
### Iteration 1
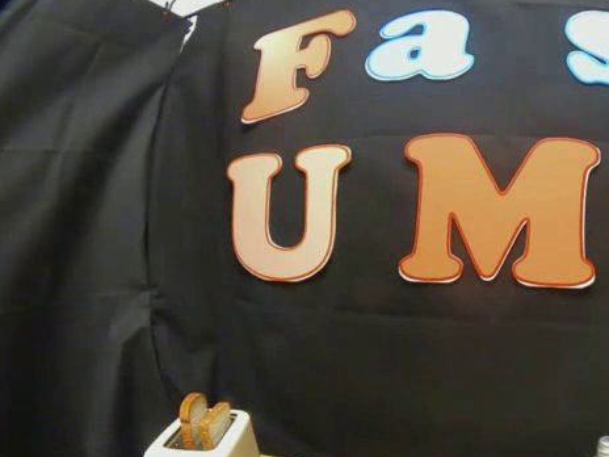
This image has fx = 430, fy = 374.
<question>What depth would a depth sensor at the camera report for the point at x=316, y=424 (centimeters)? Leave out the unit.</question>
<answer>78.8</answer>
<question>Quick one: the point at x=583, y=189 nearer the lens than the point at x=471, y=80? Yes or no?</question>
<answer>Yes</answer>
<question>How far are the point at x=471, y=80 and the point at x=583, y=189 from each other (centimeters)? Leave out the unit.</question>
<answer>31.6</answer>

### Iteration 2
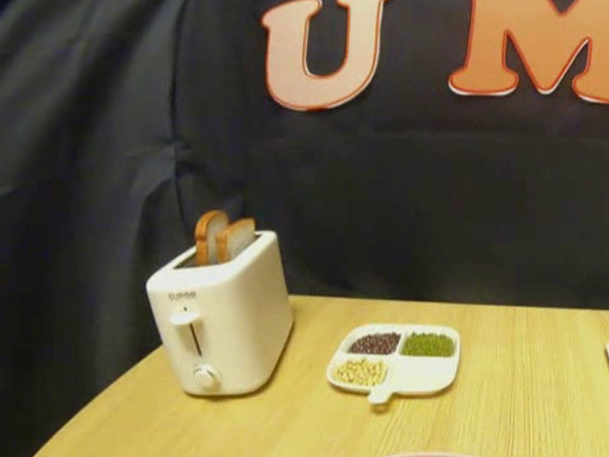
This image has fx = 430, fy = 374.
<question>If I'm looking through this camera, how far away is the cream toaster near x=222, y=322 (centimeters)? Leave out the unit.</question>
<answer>43.7</answer>
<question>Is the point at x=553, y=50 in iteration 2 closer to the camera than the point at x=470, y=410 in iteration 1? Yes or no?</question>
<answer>Yes</answer>
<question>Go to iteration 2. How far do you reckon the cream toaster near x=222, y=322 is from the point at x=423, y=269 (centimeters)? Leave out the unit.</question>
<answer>42.1</answer>
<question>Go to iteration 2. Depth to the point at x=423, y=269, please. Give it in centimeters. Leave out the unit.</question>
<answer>73.2</answer>
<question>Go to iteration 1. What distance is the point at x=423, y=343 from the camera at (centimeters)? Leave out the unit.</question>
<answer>70.6</answer>
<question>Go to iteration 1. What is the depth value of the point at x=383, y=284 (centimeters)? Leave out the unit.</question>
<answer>75.0</answer>
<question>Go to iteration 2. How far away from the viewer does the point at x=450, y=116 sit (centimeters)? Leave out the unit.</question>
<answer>65.6</answer>
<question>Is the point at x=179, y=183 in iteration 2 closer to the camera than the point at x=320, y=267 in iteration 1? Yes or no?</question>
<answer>No</answer>
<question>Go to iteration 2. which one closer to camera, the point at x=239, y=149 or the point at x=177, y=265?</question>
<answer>point at x=177, y=265</answer>
